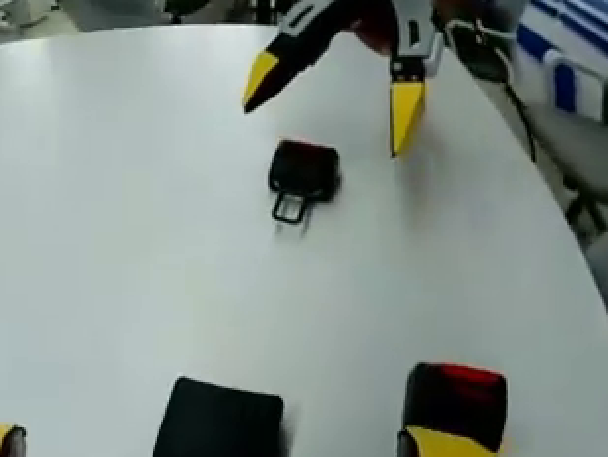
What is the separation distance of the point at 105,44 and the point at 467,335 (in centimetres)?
63.7

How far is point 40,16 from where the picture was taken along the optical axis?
10.828ft

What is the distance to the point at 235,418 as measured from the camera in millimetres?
156

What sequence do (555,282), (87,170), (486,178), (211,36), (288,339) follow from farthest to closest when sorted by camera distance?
1. (211,36)
2. (486,178)
3. (87,170)
4. (555,282)
5. (288,339)

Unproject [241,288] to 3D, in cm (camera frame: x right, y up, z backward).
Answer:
(-3.7, -3.6, -24.4)

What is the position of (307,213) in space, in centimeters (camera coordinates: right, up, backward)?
(0.3, 1.0, -29.8)

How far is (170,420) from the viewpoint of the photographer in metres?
0.151

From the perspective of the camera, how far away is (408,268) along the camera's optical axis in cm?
26.8

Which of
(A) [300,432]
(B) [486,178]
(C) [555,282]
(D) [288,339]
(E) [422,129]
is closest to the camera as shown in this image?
(A) [300,432]

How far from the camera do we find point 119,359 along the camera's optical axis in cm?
19.9

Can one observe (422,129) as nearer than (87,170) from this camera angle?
No

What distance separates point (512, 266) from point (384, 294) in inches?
4.29

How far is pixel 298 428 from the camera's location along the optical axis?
186 mm

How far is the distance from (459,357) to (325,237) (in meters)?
0.119

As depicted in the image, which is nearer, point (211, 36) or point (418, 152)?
point (418, 152)

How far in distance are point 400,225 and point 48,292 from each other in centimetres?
24.5

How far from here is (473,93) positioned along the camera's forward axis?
49.9cm

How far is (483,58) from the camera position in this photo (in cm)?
163.9

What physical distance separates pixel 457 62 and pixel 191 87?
0.410m

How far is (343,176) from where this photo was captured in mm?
334

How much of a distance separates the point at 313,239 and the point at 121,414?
0.164 meters

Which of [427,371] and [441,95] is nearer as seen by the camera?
[427,371]

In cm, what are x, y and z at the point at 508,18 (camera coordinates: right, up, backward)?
(91.7, 85.3, -145.1)
